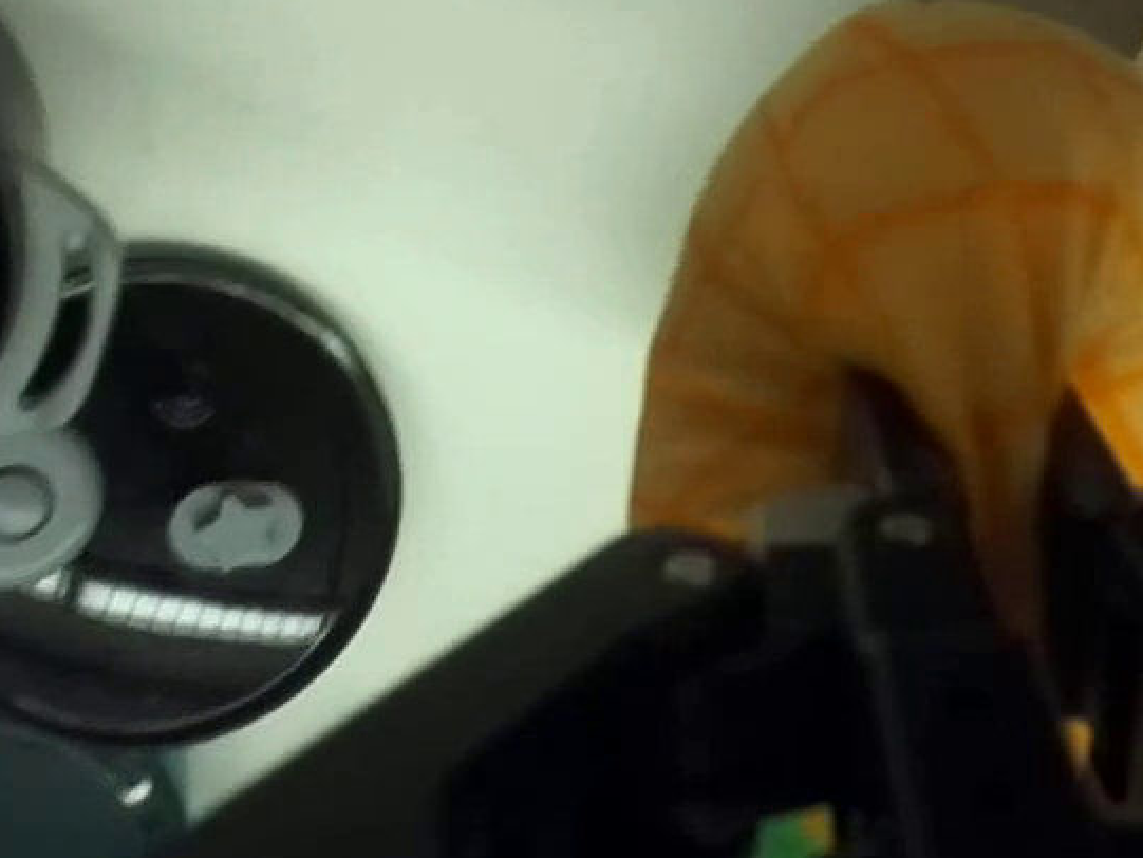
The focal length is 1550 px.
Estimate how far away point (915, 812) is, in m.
0.09
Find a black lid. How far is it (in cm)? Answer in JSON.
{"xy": [172, 637], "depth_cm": 38.0}
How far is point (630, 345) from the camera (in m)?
0.43
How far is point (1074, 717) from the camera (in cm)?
13.6
